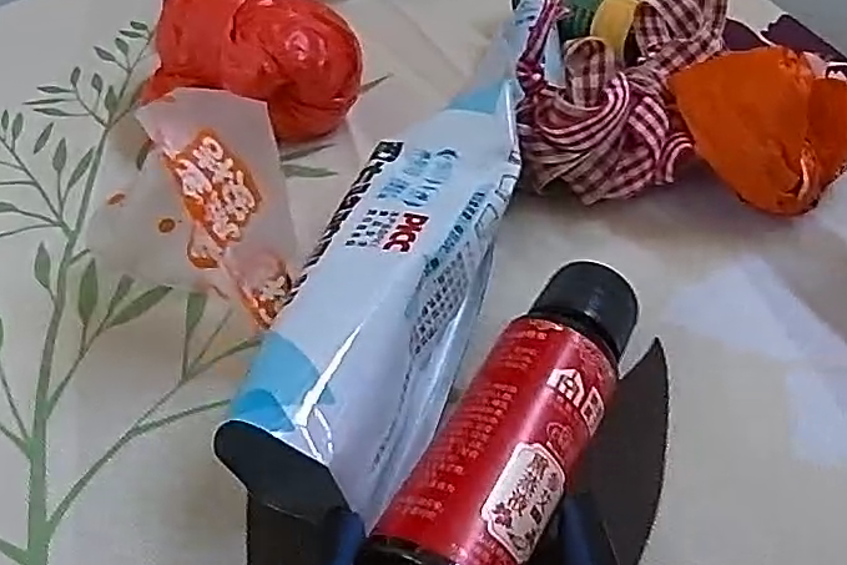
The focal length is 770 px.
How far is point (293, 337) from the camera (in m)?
0.12
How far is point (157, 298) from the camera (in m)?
0.17
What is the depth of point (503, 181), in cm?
15.6
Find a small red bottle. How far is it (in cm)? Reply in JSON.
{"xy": [512, 450], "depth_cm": 11.5}
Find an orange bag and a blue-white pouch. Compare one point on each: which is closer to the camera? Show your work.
Orange bag: at (774, 126), depth ≈ 15.7 cm
Blue-white pouch: at (387, 276), depth ≈ 12.8 cm
Compare the depths: 12.8 < 15.7
Closer: blue-white pouch
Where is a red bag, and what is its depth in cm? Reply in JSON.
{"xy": [250, 57], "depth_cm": 18.0}
